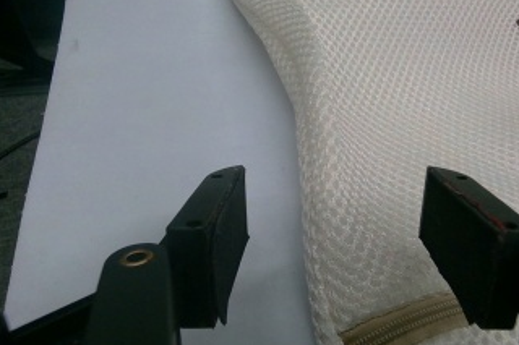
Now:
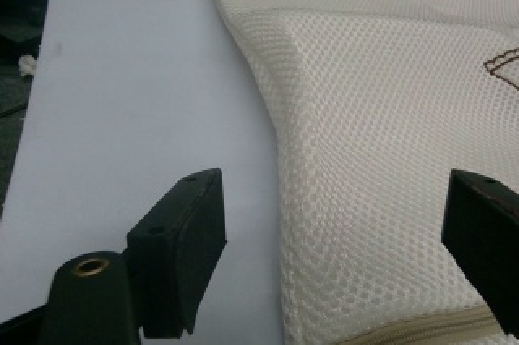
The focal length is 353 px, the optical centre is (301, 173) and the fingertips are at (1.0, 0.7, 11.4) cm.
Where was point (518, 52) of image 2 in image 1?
out of view
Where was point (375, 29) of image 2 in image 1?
out of view
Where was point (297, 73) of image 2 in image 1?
[311, 43]
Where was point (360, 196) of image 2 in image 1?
[387, 166]
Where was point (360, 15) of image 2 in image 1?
out of view
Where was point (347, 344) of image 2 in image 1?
[380, 319]
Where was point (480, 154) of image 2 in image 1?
out of view
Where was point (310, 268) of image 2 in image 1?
[334, 240]
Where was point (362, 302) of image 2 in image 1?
[394, 274]
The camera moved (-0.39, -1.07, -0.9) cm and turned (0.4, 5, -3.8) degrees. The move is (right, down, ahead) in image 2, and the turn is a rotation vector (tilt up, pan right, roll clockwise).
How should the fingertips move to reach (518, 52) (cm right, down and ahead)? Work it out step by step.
In image 1: out of view, so can't triangulate
Depth: about 24.3 cm
Right of the camera: about 15.1 cm
Down from the camera: about -8.4 cm
From the fingertips = (right, down, depth) - fingertips = (15.1, -8.4, 24.3) - (1.0, 0.7, 11.4) = (14.1, -9.1, 12.9) cm
Would the fingertips close on that exact spot? no
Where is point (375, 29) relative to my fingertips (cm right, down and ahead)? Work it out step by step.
In image 1: out of view, so can't triangulate
Depth: about 22.4 cm
Right of the camera = (x - centre x) * depth / focal length = (375 - 301) * 22.4 / 353 = 4.7 cm
Down from the camera = (y - centre y) * depth / focal length = (29 - 173) * 22.4 / 353 = -9.1 cm
From the fingertips = (right, down, depth) - fingertips = (4.7, -9.1, 22.4) - (1.0, 0.7, 11.4) = (3.7, -9.8, 11.0) cm
Would the fingertips close on that exact spot? no
